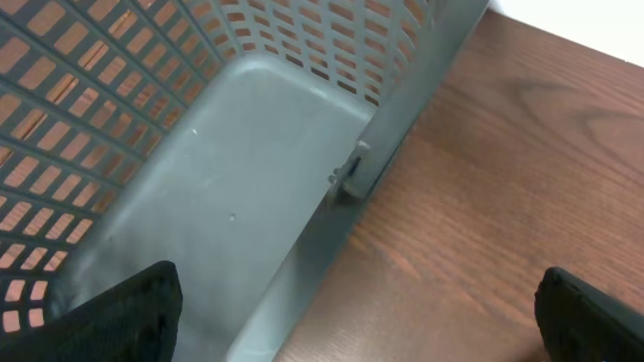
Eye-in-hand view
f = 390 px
Say how far the tool tip is from the grey basket near (263, 44). [cm] Round it. Approximately 40 cm
